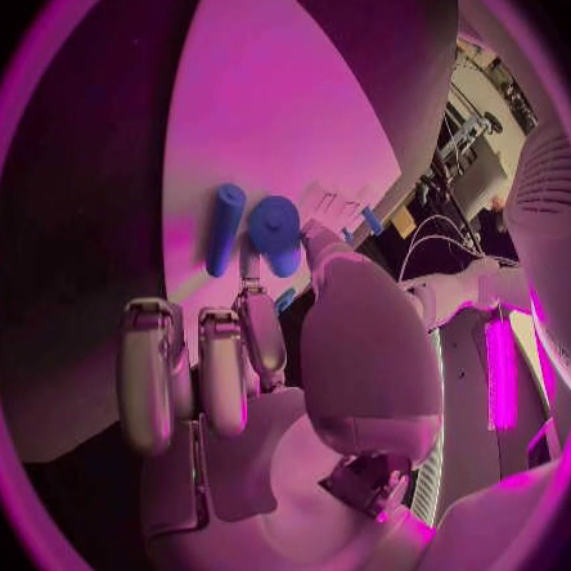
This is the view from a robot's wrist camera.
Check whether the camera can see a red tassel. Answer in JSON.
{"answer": false}
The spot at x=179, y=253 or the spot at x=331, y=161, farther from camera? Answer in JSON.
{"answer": "spot at x=331, y=161"}
